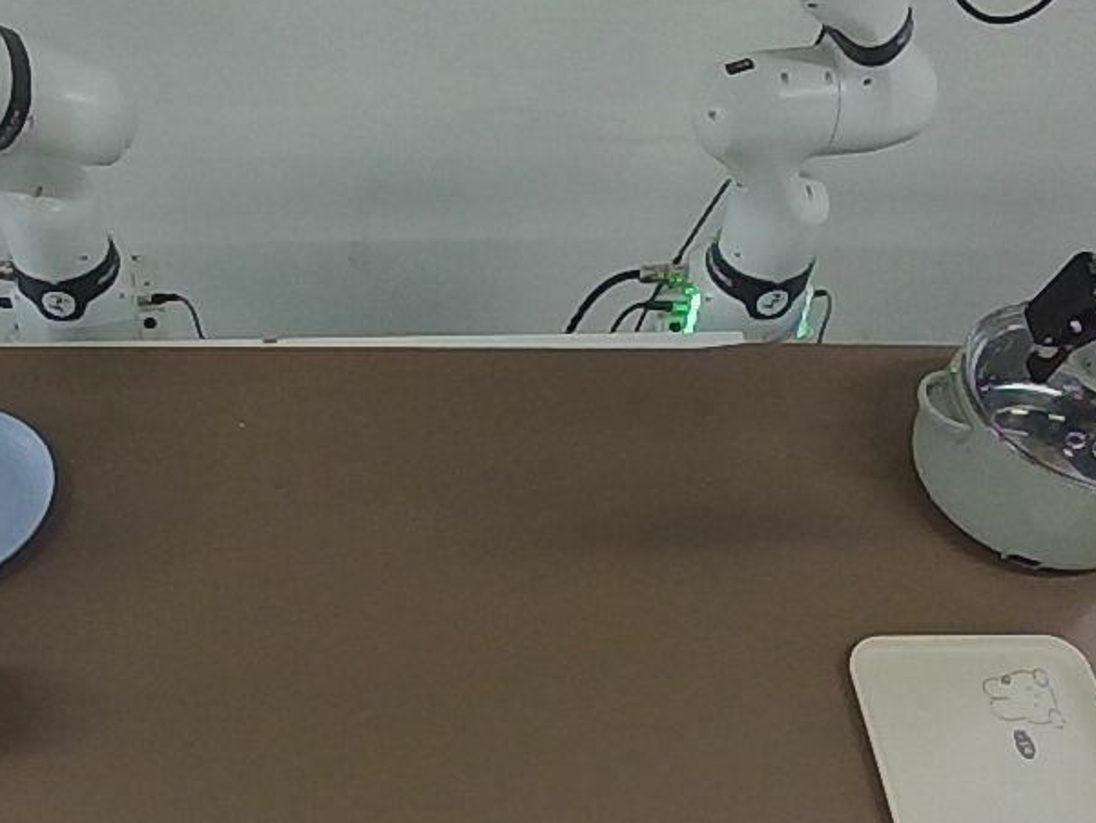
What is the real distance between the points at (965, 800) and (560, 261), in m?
1.258
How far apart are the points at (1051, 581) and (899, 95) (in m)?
0.500
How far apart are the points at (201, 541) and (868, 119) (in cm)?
78.8
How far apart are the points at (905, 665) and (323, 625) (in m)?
0.529
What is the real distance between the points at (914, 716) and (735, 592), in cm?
19.1
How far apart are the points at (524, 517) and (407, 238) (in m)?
0.943
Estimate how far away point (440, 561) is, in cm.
108.1
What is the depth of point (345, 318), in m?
2.033
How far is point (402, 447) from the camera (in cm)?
116.7
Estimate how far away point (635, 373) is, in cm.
123.5
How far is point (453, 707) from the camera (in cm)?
99.1
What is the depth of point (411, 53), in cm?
162.2
